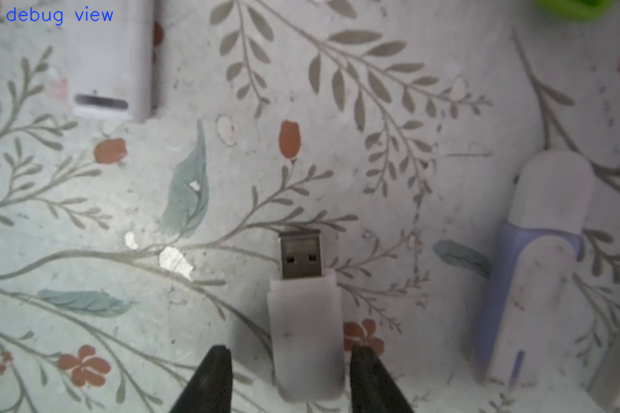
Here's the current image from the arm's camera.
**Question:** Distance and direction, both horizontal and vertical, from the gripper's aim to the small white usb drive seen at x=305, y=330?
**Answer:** 0.004 m to the right and 0.010 m up

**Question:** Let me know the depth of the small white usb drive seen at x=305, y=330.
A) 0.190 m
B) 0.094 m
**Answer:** B) 0.094 m

